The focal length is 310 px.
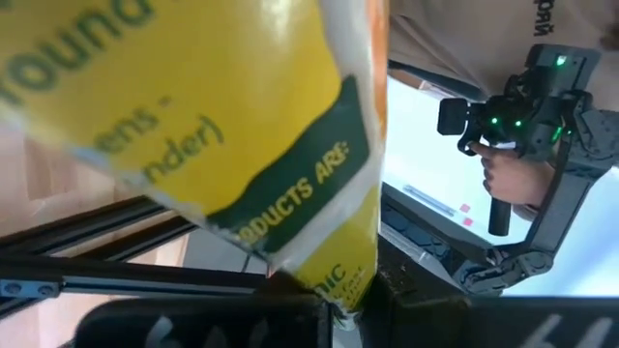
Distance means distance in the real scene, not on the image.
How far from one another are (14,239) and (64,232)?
3.4cm

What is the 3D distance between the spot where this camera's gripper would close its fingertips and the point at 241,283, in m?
0.250

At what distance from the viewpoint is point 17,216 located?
0.861 feet

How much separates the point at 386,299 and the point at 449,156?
268.1cm

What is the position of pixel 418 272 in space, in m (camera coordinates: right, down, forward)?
(0.023, 0.021, 0.067)

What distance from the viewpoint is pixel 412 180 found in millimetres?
2687

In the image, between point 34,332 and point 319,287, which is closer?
point 319,287

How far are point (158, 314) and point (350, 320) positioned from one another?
57mm

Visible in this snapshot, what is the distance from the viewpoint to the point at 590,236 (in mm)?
1872

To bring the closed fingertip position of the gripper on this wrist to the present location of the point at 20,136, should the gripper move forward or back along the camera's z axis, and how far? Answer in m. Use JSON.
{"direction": "forward", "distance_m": 0.125}

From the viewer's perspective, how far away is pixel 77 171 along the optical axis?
286 millimetres

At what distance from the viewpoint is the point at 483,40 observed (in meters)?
0.516

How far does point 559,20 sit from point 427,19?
19.2 cm

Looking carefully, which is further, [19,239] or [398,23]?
[398,23]

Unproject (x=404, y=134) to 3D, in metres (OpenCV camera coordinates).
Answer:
(0.783, -0.356, 2.649)

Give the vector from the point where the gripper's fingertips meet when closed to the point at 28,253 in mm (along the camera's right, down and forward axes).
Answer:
(-250, 46, 152)

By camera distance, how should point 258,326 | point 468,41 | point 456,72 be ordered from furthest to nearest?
point 456,72, point 468,41, point 258,326

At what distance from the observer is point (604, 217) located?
182.6 centimetres

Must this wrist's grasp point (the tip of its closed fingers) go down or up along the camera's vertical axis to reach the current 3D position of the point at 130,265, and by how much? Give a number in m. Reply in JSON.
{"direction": "down", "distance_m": 0.062}

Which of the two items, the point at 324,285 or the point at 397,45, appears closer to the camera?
the point at 324,285

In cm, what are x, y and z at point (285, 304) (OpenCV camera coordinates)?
(-0.3, 1.4, 3.5)

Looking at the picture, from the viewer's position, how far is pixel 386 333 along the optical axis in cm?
6.3

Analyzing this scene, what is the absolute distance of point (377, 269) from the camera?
70 mm

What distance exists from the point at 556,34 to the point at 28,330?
0.768 m

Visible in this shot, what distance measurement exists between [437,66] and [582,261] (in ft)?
6.742

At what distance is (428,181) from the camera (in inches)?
103.16

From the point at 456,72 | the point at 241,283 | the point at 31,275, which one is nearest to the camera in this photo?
the point at 31,275
